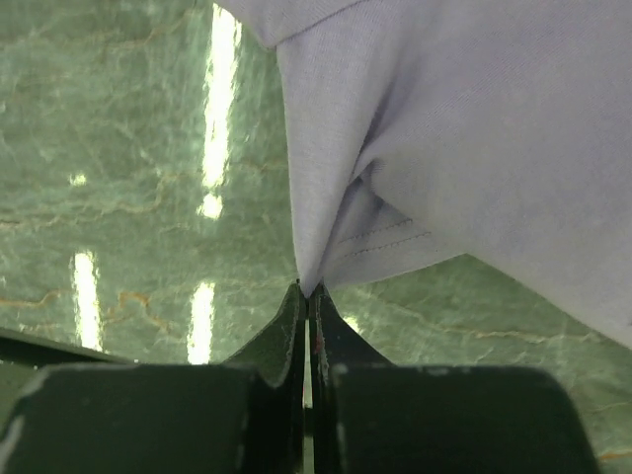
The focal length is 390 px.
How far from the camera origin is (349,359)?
78mm

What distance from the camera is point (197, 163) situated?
0.138m

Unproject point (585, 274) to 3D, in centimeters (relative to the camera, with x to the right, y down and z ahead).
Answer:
(9.6, 1.3, 13.5)

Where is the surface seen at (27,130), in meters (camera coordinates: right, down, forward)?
(-0.105, -0.039, 0.140)

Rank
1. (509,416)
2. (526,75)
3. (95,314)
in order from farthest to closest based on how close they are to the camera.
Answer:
1. (95,314)
2. (526,75)
3. (509,416)

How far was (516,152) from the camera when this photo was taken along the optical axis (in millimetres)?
122

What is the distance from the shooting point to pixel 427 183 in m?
0.128

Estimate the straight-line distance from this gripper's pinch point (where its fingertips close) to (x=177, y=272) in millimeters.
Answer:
57

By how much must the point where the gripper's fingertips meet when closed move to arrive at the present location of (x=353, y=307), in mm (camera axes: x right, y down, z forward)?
(18, 8, 9)

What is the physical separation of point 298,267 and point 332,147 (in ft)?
0.146

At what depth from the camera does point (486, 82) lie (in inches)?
4.51

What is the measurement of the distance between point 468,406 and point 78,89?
0.151 m

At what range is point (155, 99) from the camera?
13.0 cm

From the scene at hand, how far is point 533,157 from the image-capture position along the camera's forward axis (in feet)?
0.401

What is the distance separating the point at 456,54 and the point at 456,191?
4.2 centimetres

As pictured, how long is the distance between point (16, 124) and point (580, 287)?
0.698ft

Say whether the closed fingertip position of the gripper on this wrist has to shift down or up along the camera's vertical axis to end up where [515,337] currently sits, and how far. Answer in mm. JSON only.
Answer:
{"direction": "down", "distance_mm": 20}

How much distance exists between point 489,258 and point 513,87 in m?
0.057

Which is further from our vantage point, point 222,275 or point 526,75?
point 222,275

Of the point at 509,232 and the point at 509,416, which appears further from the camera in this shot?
the point at 509,232

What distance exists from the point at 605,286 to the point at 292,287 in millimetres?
111

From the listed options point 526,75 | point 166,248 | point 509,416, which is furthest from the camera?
point 166,248

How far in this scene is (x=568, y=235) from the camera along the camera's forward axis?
13.1cm

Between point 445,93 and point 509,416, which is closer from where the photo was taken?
point 509,416

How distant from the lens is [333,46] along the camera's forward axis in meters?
0.113

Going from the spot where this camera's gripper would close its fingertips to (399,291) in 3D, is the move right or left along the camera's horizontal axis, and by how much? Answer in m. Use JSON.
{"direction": "right", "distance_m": 0.036}

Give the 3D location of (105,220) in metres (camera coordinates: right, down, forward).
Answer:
(-0.084, -0.007, 0.153)
